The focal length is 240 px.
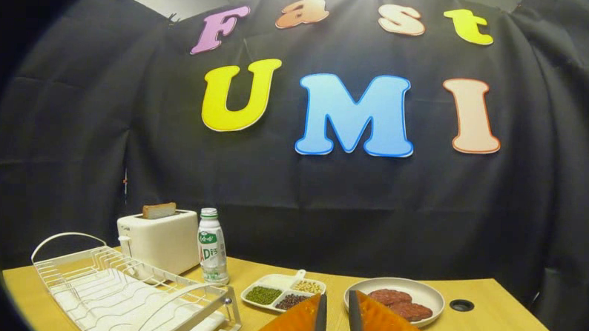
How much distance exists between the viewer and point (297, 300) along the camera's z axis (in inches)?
15.94

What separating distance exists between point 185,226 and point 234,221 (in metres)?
0.235

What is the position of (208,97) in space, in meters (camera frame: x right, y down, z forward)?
(-0.333, -0.302, 0.859)

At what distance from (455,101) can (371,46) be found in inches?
14.22

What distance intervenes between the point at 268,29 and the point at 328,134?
59.8cm

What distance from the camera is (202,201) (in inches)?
31.84

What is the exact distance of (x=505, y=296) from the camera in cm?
30.9

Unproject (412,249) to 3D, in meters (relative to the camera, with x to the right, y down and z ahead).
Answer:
(0.342, 0.280, 0.609)

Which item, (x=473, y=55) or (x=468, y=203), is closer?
(x=468, y=203)

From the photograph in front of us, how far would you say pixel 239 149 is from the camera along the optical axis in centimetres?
79.4

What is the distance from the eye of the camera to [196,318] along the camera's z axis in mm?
234

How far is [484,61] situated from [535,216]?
0.660m

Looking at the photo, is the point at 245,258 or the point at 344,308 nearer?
the point at 344,308

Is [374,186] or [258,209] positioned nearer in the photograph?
[374,186]

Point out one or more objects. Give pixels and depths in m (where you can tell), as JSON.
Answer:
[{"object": "small bottle", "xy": [212, 247], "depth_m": 0.475}, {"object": "white toaster", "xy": [158, 240], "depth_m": 0.452}, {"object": "white wire dish rack", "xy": [134, 301]}]

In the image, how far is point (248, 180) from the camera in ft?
2.533

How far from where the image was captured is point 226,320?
32.2 cm

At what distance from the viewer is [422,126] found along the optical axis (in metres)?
0.653
